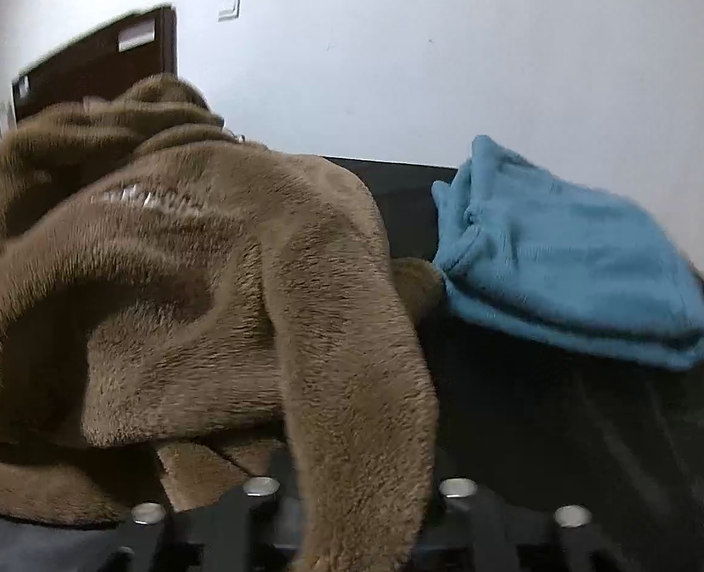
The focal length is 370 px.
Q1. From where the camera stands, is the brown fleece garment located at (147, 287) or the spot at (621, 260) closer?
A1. brown fleece garment located at (147, 287)

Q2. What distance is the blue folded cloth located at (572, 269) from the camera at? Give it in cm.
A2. 20.6

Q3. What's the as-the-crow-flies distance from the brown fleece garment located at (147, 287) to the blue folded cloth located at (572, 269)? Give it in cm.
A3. 22.6

